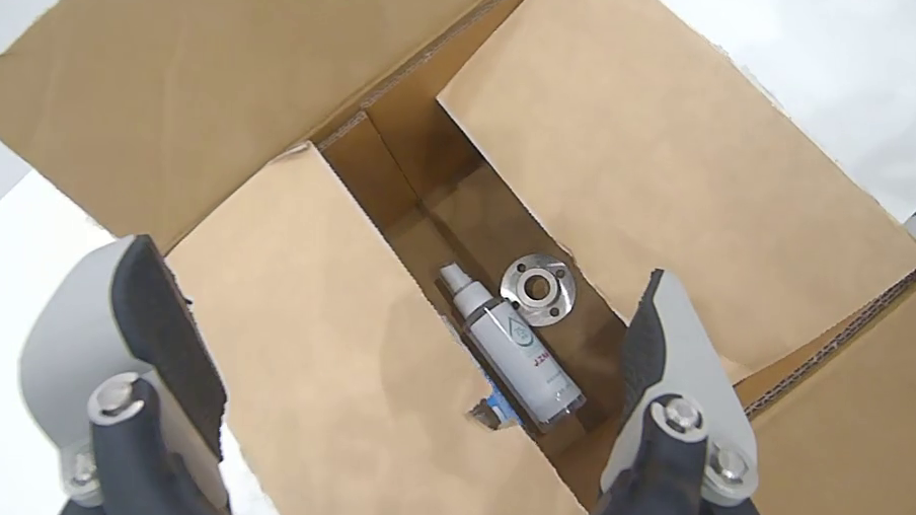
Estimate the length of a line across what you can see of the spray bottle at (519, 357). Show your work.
Actual size ~ 13.4 cm
Opposite edges: (448, 264), (564, 415)
Size in pixels = sqrt((564 - 448)**2 + (415 - 264)**2) = 190 px
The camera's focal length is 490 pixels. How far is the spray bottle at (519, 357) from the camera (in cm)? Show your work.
Distance from the camera = focal length * actual size / size in pixels = 490 * 13.4 / 190 = 34.6 cm
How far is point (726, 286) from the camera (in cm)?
22.7
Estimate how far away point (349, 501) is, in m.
0.217
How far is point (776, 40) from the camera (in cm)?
38.6
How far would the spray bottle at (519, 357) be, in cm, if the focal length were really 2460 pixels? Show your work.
Distance from the camera = focal length * actual size / size in pixels = 2460 * 13.4 / 190 = 173.5 cm
